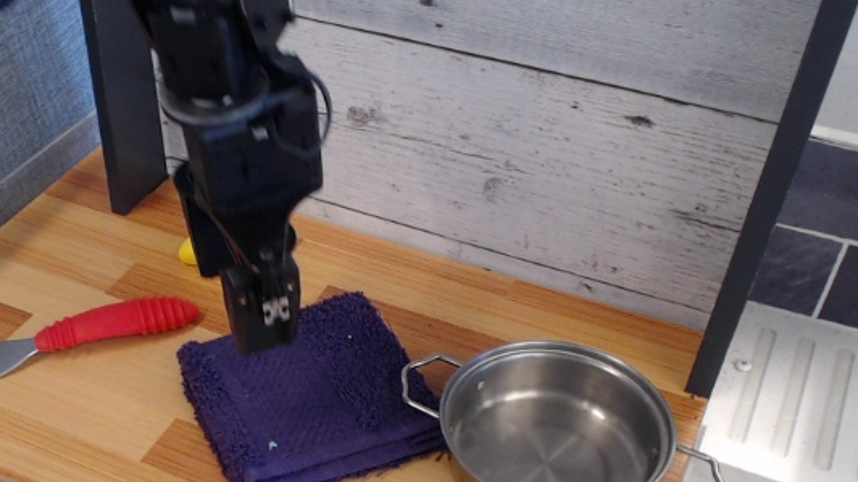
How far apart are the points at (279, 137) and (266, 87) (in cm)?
2.0
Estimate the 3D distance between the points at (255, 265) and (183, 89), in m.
0.069
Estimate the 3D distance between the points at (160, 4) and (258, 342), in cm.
13.7
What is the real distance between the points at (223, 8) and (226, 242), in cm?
13.6
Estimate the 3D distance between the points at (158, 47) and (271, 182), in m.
0.067
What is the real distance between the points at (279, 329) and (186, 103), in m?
0.104
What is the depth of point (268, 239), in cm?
36.7
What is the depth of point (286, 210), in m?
0.378
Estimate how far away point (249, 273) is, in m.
0.377
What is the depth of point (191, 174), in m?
0.421
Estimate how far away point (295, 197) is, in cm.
38.4
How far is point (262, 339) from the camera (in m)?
0.413
